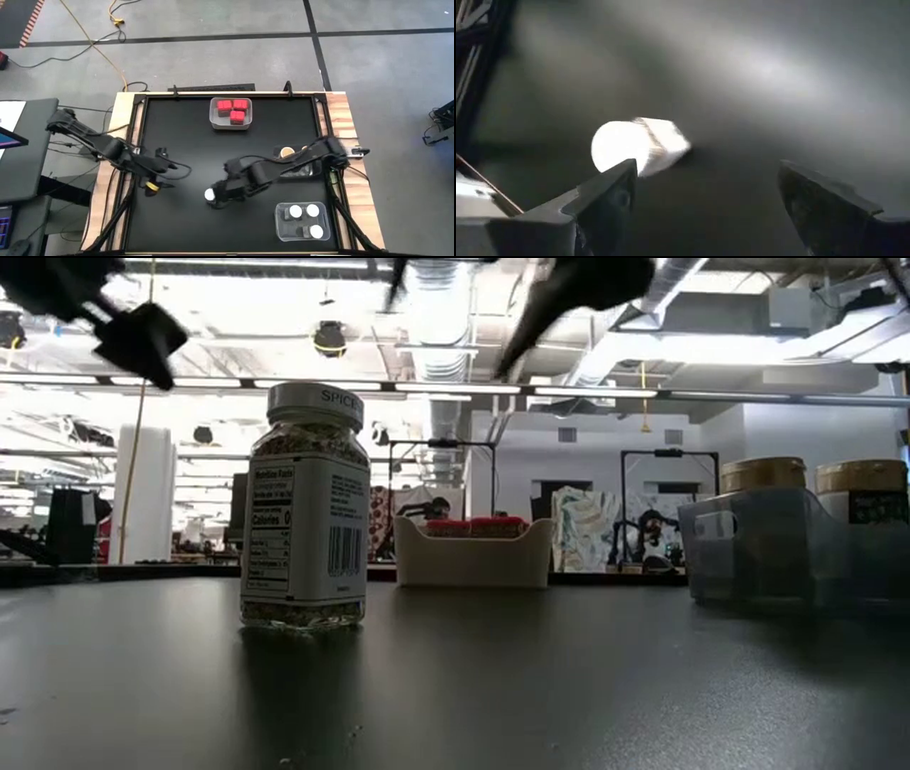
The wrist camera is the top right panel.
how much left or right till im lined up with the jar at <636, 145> That's 4.7cm left.
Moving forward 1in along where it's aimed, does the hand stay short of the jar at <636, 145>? Yes
